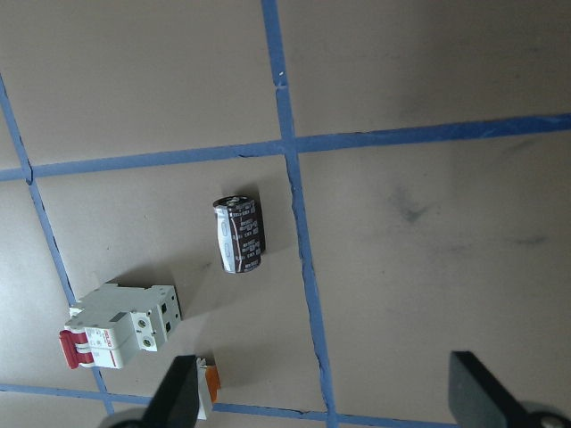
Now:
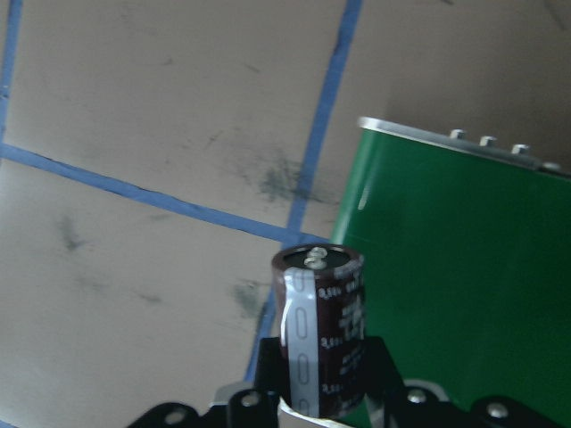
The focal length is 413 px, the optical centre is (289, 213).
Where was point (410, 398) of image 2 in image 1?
on the gripper
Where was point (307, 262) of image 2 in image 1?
out of view
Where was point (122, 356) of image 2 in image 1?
[506, 313]
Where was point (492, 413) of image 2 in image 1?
on the gripper
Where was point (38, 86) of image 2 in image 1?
[323, 57]
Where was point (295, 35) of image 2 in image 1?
out of view
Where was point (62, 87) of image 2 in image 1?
[353, 46]
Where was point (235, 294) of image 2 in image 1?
out of view
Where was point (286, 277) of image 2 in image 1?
out of view
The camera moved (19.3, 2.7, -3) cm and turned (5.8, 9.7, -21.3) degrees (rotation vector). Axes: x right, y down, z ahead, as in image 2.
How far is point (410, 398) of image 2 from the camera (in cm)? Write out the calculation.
Match in image 1: it moves with the camera, so can't triangulate
Depth ≈ 11.2 cm
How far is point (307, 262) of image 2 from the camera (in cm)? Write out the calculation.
Match in image 1: out of view, so can't triangulate
Depth ≈ 12.9 cm
